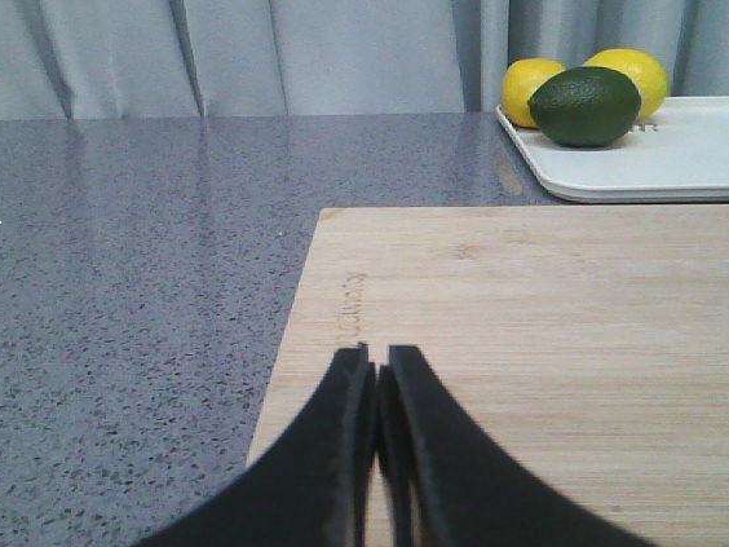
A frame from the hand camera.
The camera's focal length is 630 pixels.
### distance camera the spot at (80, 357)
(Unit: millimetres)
About 281 mm

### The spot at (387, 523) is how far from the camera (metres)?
About 0.143 m

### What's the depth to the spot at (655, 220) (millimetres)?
About 353 mm

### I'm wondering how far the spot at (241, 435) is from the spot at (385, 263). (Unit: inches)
About 4.7 in

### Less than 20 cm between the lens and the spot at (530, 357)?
No

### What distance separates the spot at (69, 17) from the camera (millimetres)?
About 632 mm

